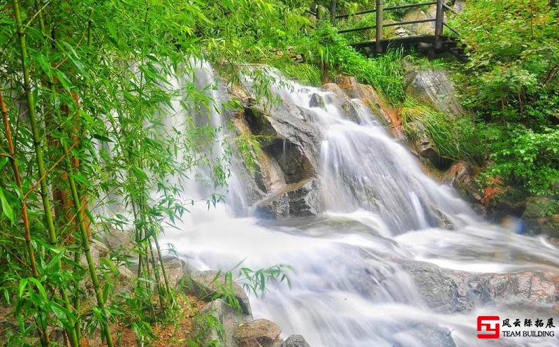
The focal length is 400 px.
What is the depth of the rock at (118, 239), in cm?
366.4
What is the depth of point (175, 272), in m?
3.477
